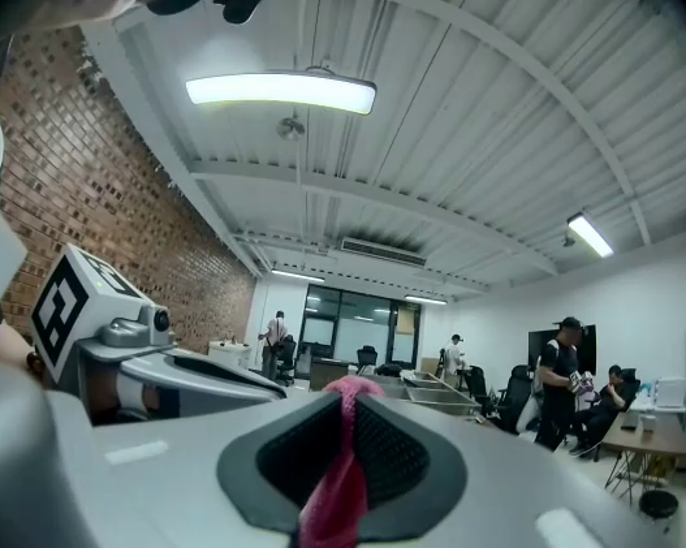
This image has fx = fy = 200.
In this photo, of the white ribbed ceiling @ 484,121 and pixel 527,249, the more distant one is pixel 527,249.
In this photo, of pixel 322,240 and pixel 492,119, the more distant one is pixel 322,240.
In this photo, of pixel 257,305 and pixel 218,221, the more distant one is pixel 257,305.
